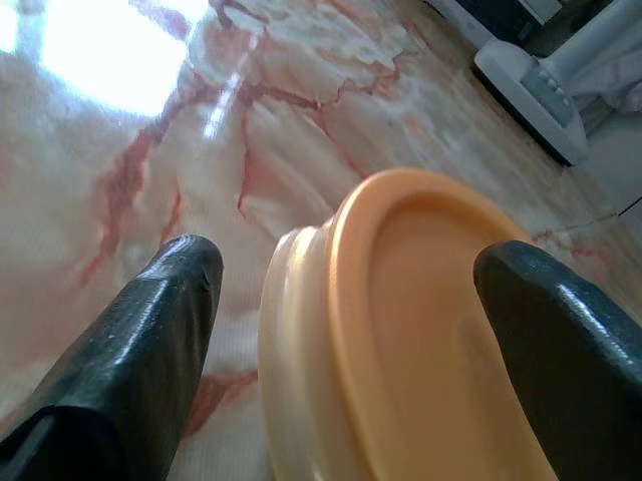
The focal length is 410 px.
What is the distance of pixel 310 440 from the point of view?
0.073 metres

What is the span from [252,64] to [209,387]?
18.9 centimetres

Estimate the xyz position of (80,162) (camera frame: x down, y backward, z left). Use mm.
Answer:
(-26, -132, 81)

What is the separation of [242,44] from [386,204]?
187 millimetres

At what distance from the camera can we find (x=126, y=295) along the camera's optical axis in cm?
7.2

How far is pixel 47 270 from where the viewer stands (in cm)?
10.7

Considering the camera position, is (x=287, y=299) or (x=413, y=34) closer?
(x=287, y=299)

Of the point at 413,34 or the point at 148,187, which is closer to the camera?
the point at 148,187

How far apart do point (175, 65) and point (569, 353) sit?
196 mm

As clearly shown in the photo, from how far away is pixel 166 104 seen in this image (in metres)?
0.173

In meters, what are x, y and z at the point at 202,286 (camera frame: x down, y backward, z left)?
(0.009, -0.088, 0.027)

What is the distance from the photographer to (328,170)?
221 mm

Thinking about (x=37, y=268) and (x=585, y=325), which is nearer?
(x=585, y=325)

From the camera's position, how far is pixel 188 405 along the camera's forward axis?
3.20 inches

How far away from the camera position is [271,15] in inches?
11.39

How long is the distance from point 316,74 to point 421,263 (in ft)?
0.680

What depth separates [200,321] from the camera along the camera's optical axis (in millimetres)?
86

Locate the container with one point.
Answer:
(421, 332)
